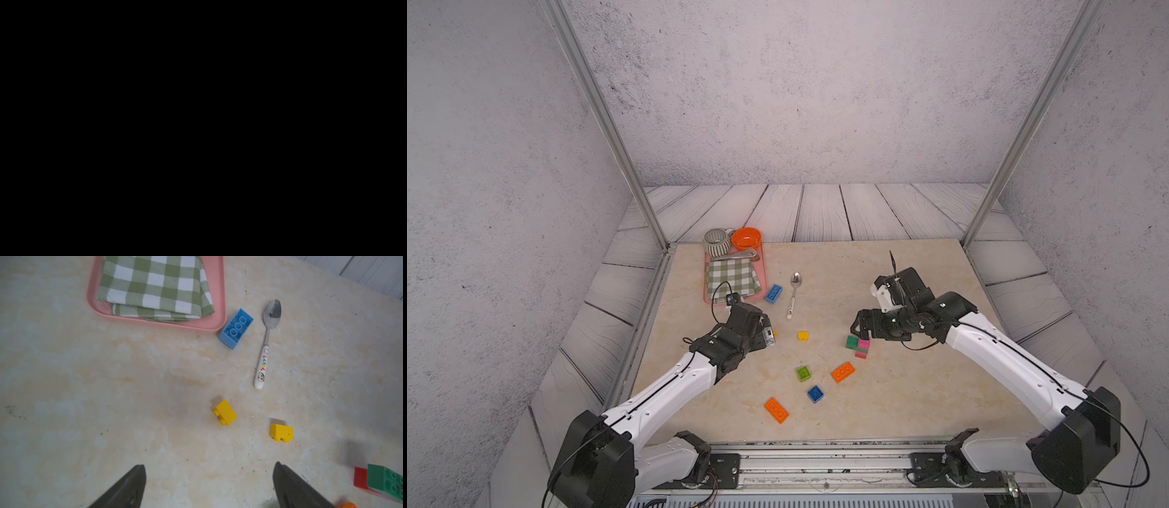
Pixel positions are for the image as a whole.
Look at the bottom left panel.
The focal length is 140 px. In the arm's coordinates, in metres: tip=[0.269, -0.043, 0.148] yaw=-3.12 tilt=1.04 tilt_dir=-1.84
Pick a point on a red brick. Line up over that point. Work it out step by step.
Red brick: pixel (359, 478)
Going straight down, the gripper lands at: (165, 471)
Gap right in the image ≈ 0.396 m
Gap up in the image ≈ -0.013 m
Image right, in the arm's axes = (cos(yaw), sin(yaw)) = (cos(-3.12), sin(-3.12)) = (-1.000, -0.022)
Image up, in the arm's axes = (-sin(yaw), cos(yaw)) = (0.022, -1.000)
Move = gap right × image right + gap up × image up = 0.396 × (-1.000, -0.022) + (-0.013) × (0.022, -1.000) = (-0.396, 0.004) m
Goal = tip + move = (0.269, -0.043) + (-0.396, 0.004) = (-0.127, -0.039) m
Length of the move = √((-0.396)² + 0.004²) = 0.396 m
Lined up before the move (within 0.02 m)? 0.396 ≥ 0.02, so no
